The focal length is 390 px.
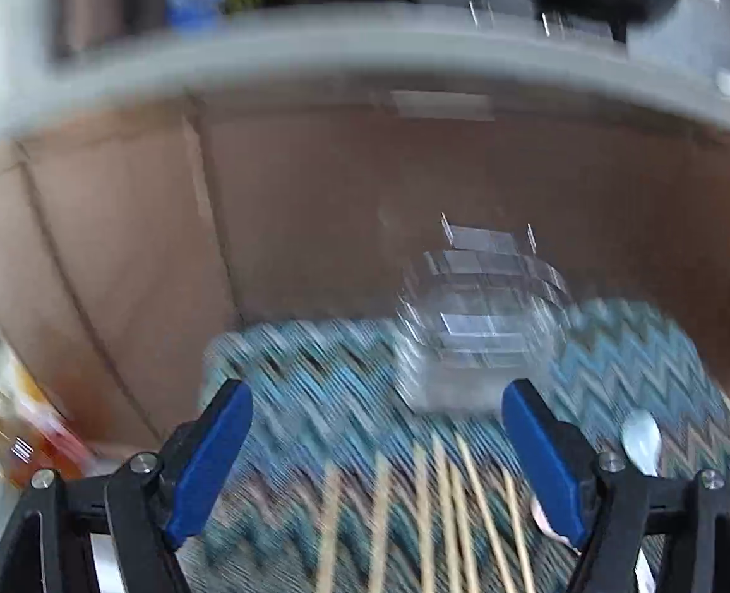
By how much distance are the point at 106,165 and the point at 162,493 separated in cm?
39.7

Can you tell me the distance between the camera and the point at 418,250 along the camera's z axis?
41.8 cm

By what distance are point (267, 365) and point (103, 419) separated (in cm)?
53.0

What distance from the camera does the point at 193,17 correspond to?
41.6 cm

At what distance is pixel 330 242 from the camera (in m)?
0.408

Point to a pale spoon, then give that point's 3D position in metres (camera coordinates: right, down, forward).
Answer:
(643,444), at (0.273, 0.152, 0.292)

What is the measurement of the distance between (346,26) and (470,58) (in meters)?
0.111

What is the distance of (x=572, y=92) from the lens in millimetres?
300

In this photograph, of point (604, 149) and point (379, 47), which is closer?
point (379, 47)

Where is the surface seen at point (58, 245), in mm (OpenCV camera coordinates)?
(-406, -60, 391)

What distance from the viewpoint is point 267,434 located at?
34.0 centimetres

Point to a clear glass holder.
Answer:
(478, 333)

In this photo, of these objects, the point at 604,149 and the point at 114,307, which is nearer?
the point at 604,149

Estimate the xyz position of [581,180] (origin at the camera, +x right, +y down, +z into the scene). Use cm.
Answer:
(23.5, -12.5, 36.2)

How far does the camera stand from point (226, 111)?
0.313 meters

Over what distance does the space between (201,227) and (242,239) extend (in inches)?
1.86

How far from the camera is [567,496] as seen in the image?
0.067 meters

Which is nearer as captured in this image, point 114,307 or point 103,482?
point 103,482

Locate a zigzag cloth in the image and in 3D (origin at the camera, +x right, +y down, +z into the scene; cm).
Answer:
[320,357], at (-4.9, 6.7, 42.4)

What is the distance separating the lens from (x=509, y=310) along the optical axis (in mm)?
322
